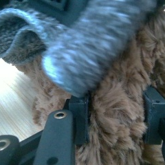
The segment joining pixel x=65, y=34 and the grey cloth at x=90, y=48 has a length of 0.7 inches.
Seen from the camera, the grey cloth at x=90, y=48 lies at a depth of 3.3 inches.
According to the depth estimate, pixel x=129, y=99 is 2.9 inches from the camera.
